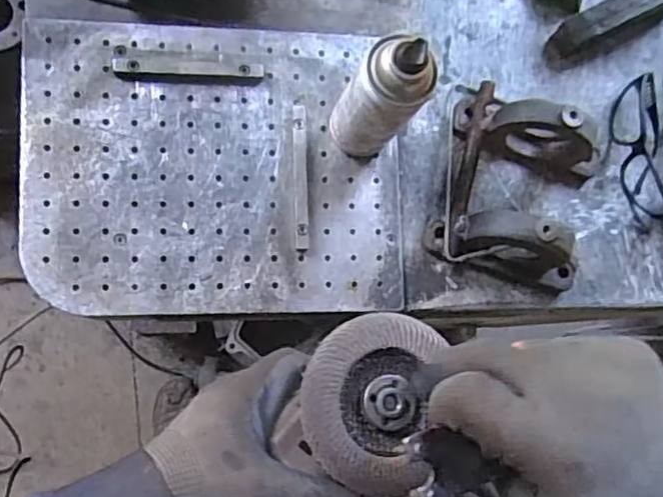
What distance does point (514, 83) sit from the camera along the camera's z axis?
68.4 centimetres

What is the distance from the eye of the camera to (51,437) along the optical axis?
49.71 inches

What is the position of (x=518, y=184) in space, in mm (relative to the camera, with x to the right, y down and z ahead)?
(190, -64, 666)

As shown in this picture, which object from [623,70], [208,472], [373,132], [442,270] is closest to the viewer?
[208,472]

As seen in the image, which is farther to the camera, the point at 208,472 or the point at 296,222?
the point at 296,222

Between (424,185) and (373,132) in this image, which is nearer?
(373,132)

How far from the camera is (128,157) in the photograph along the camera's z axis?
57.7 cm

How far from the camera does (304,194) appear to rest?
59.7 centimetres

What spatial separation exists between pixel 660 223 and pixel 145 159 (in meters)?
0.530

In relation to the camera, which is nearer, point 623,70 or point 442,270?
point 442,270

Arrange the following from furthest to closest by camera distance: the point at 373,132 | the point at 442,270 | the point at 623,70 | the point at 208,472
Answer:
the point at 623,70 → the point at 442,270 → the point at 373,132 → the point at 208,472

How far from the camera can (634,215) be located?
69.0 centimetres

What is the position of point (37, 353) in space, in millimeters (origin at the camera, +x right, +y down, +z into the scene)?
(-604, 216, 1264)

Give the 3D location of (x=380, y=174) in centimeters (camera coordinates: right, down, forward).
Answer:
(4.6, -7.1, 62.4)

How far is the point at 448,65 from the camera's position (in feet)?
2.204

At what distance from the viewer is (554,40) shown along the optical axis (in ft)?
2.305

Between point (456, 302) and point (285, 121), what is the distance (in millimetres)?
241

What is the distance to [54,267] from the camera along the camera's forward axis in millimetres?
547

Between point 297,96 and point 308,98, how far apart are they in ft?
0.036

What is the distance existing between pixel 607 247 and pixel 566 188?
7.5cm

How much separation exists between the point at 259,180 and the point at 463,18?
284 millimetres

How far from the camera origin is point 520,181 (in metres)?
0.666

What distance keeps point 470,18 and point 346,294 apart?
0.326 m
